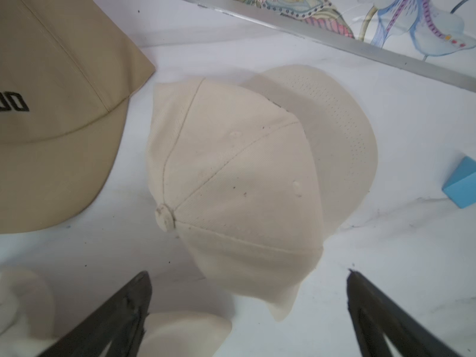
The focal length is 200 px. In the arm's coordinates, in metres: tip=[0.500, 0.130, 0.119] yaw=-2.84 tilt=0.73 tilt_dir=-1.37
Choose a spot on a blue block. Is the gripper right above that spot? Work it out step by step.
Blue block: pixel (472, 181)
Going straight down, the gripper lands at: (247, 280)
Gap right in the image ~ 0.243 m
Gap up in the image ~ 0.071 m
Image right, in the arm's axes = (cos(yaw), sin(yaw)) = (cos(-2.84), sin(-2.84)) = (-0.955, -0.297)
Image up, in the arm's axes = (-sin(yaw), cos(yaw)) = (0.297, -0.955)
Move = gap right * image right + gap up * image up = 0.243 * (-0.955, -0.297) + 0.071 * (0.297, -0.955) = (-0.211, -0.140) m
Goal = tip + move = (0.500, 0.130) + (-0.211, -0.140) = (0.289, -0.010) m
Length of the move = sqrt((-0.211)**2 + (-0.140)**2) = 0.253 m
Lined up (within 0.02 m)? 0.253 >= 0.02, so no
